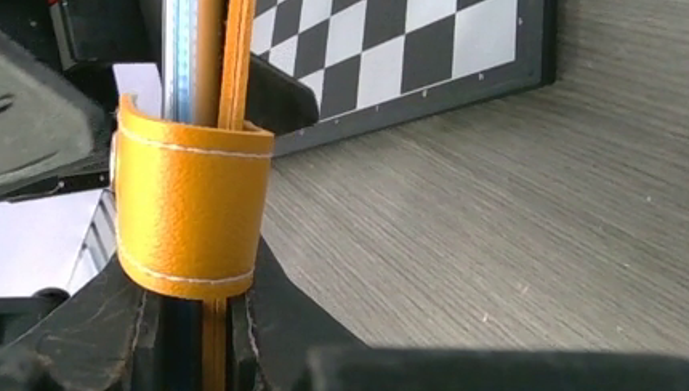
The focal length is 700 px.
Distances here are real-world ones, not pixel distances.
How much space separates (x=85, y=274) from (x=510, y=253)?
0.584m

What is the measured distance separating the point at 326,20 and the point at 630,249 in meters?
0.242

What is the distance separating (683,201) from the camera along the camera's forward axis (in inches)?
10.61

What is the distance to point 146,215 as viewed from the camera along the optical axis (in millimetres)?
95

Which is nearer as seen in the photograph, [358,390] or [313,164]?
[358,390]

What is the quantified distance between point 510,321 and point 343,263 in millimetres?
118

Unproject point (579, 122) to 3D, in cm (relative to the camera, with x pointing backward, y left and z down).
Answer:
(-31.0, -9.5, -3.1)

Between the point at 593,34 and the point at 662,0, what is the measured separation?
29 mm

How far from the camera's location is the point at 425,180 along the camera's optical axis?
0.373 m

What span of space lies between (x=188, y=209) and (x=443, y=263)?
266mm

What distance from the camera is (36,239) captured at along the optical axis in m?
0.776

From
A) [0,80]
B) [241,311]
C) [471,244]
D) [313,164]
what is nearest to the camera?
[241,311]

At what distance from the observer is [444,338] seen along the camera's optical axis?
0.339 meters

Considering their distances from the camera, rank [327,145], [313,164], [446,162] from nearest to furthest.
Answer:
[446,162], [327,145], [313,164]

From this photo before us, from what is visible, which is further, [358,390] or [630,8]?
[630,8]

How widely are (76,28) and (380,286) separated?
0.209 m

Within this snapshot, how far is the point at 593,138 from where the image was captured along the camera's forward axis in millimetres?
303

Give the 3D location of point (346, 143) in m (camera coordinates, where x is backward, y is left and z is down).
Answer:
(-0.433, 0.001, -0.032)

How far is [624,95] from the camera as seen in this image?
11.66 inches

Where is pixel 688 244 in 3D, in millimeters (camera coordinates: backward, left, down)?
(-265, -116, 16)

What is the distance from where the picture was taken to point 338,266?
0.411 meters

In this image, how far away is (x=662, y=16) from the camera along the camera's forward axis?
0.291 metres

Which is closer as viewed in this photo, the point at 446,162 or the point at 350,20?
the point at 446,162
